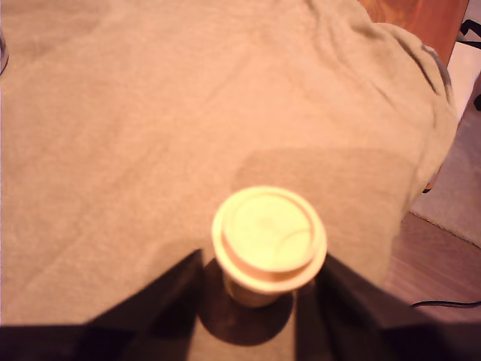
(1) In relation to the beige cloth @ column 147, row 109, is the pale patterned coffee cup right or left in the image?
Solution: right
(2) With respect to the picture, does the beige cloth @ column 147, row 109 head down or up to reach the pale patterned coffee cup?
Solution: down
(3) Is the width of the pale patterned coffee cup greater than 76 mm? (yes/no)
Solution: no
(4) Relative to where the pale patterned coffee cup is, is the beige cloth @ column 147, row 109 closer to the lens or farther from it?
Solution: farther
